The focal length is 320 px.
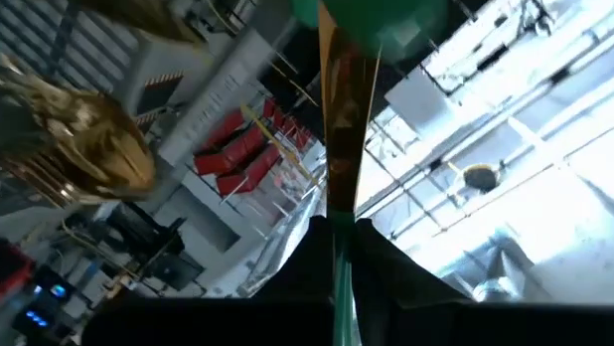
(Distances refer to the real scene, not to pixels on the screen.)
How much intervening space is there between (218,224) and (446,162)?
2.625 meters

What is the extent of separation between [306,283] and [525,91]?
3811 millimetres

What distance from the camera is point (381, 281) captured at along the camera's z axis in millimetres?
64

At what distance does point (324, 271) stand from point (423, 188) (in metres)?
3.698

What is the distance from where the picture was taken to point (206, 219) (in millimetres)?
3690

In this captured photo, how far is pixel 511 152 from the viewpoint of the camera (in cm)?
321.8

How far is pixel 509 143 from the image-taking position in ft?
10.553

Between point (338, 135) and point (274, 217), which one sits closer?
point (338, 135)

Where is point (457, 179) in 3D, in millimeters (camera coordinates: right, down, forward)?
(1610, 70, 3411)

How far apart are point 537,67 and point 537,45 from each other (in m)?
0.204

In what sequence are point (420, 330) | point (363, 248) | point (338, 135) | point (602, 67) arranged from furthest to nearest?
point (602, 67)
point (338, 135)
point (363, 248)
point (420, 330)

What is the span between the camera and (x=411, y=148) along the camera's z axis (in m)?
3.486

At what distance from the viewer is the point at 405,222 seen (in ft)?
12.031

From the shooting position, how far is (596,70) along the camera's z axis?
2.930m

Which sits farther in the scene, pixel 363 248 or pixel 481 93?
pixel 481 93

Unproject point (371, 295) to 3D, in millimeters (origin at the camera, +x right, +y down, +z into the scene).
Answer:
(14, 27, 70)

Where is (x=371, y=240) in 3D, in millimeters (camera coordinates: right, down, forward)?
(17, 18, 85)

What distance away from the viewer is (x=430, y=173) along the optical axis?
3.498m

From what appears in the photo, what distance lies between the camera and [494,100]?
320.3 cm

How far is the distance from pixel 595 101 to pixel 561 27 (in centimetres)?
76.1

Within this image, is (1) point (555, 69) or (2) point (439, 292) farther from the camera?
(1) point (555, 69)

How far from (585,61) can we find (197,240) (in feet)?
14.199

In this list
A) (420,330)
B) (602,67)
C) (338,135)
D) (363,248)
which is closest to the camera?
(420,330)
